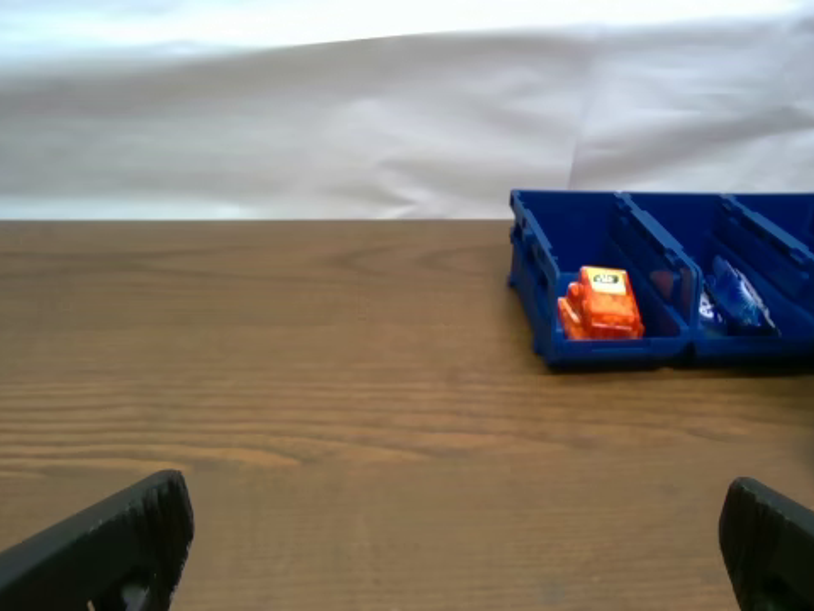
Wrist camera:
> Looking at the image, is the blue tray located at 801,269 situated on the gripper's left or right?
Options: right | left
right
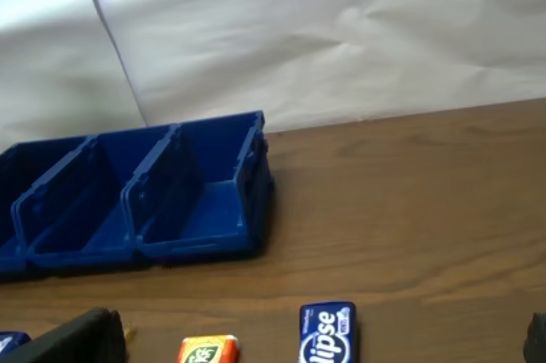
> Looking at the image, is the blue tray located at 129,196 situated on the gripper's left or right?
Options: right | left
left
